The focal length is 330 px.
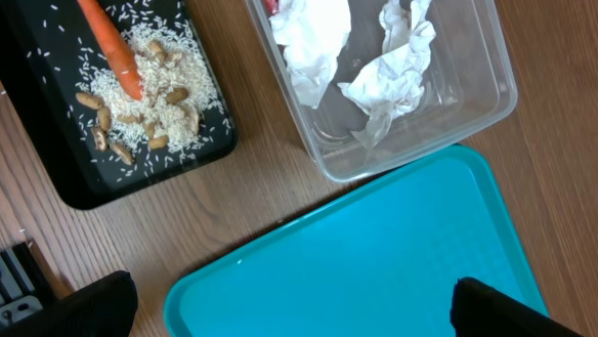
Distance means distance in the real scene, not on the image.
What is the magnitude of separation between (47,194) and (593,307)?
689 millimetres

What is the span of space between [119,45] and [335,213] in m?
0.286

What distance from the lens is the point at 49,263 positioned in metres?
0.359

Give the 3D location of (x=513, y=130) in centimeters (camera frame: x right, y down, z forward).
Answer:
(26.0, -4.6, 40.4)

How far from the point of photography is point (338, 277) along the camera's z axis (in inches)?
15.62

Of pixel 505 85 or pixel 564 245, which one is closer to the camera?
pixel 505 85

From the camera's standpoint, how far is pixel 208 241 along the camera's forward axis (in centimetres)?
37.6

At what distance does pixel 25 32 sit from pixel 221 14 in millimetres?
197

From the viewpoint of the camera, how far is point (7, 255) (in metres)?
0.340

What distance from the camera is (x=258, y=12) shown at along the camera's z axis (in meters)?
0.281

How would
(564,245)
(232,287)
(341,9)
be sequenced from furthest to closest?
(564,245), (232,287), (341,9)

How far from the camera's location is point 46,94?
1.113 ft

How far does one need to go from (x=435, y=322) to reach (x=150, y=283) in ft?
1.155

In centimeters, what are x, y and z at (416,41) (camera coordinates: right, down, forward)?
(11.4, -12.4, 32.6)

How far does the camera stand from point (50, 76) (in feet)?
1.111

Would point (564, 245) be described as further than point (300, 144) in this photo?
Yes

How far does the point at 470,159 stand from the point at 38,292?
50.0cm

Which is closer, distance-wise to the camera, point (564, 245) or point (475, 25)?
point (475, 25)

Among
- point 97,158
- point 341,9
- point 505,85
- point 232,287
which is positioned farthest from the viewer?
point 232,287

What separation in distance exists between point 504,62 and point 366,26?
14.3 centimetres

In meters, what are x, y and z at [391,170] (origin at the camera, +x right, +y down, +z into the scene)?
(0.108, 0.003, 0.388)

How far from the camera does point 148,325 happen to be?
1.243ft

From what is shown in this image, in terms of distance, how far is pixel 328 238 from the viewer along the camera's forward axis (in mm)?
391
